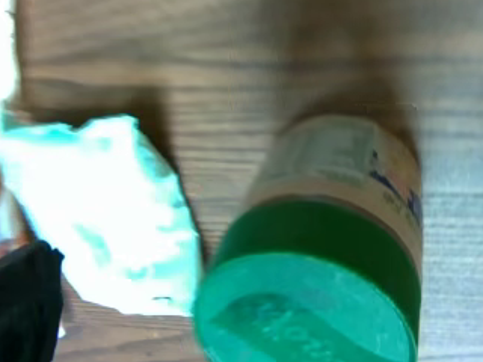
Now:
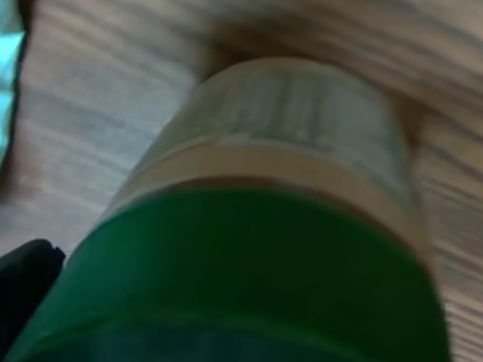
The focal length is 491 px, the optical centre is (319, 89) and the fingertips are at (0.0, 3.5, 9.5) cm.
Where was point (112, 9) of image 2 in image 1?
[208, 139]
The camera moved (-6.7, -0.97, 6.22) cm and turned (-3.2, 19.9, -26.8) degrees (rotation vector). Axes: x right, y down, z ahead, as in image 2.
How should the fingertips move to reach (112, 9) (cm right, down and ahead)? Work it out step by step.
Same point in image 1: (208, 139)
Lens distortion: small
With the camera's turn undone = (208, 139) rotated by (3.2, -19.9, 26.8) degrees = (5, 10)
Disparity in x = 5 - 112 = -107 px
Pixels from centre = 5 - 319 = -314 px
Depth = (focal length * move right - pixels from centre * move ahead) / disparity = (491 * (-6.7) - (-314) * 6.22) / (-107) = (-3289.7 - (-1953.08)) / (-107) = -1336.62 / (-107) = 12.5 cm
Right of the camera = (x - centre x) * depth / focal length = (112 - 319) * 12.5 / 491 = -5.3 cm
Down from the camera = (y - centre y) * depth / focal length = (9 - 89) * 12.5 / 491 = -2.0 cm
From the fingertips = (right, down, depth) - fingertips = (-5.3, -2.0, 12.5) - (0.0, 3.5, 9.5) = (-5.3, -5.5, 3.0) cm
If I closed now, would that point be between the fingertips? no
